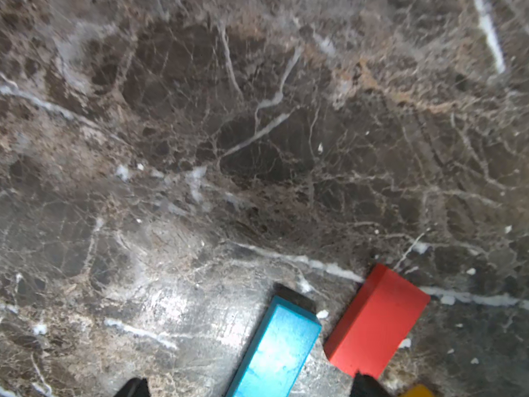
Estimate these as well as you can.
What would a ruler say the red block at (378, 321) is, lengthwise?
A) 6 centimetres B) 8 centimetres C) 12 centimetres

A)

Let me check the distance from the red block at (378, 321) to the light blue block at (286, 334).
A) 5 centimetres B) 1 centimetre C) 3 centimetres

A)

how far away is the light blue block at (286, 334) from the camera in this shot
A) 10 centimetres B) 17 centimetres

B)

